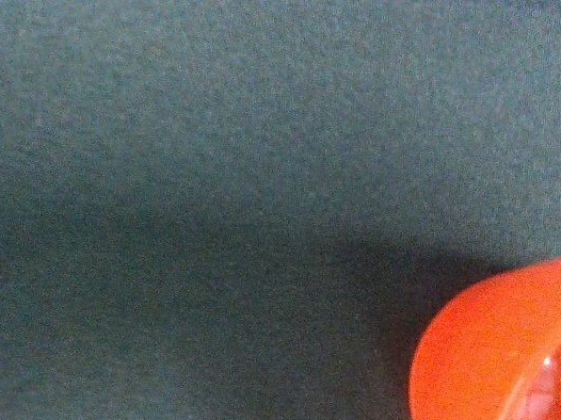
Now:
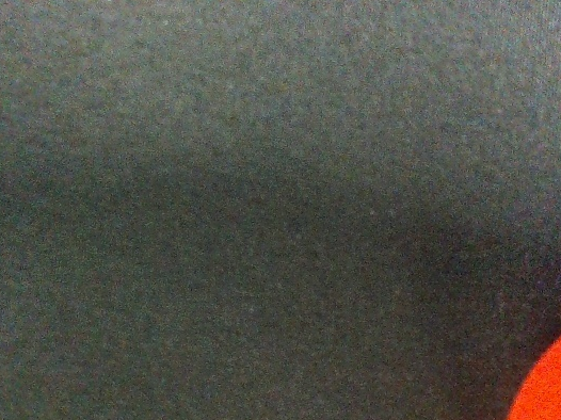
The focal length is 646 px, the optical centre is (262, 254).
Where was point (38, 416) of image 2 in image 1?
[90, 342]
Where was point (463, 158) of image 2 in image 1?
[370, 151]
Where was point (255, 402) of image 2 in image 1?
[236, 325]
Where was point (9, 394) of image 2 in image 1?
[68, 329]
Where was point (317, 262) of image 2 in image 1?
[274, 228]
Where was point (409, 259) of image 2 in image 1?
[336, 223]
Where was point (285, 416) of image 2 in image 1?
[257, 334]
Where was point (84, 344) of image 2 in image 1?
[118, 292]
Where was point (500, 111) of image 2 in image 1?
[394, 118]
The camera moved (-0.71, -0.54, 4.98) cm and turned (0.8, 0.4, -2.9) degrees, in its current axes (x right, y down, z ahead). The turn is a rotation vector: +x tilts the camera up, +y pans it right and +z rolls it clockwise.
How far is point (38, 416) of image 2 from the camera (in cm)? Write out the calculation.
Same point in image 1: (90, 342)
Lens distortion: small
Corrected for the turn = (90, 342) rotated by (-0.8, -0.4, 2.9) degrees = (80, 342)
Disparity in y = 342 - 416 = -74 px
Pixels from centre = 342 - 254 = 88 px
Depth = (focal length × move down - pixels from centre × move ahead) / disparity = (646 × (-0.54) - 88 × 4.98) / (-74) = (-348.84 - 438.24) / (-74) = -787.08 / (-74) = 10.6 cm
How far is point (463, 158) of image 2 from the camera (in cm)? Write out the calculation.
Same point in image 1: (370, 151)
Lens distortion: small
Corrected for the turn = (370, 151) rotated by (-0.8, -0.4, 2.9) degrees = (370, 166)
Disparity in x = 370 - 463 = -93 px
Pixels from centre = 370 - 262 = 108 px
Depth = (focal length × move right - pixels from centre × move ahead) / disparity = (646 × (-0.71) - 108 × 4.98) / (-93) = (-458.66 - 537.84) / (-93) = -996.5 / (-93) = 10.7 cm
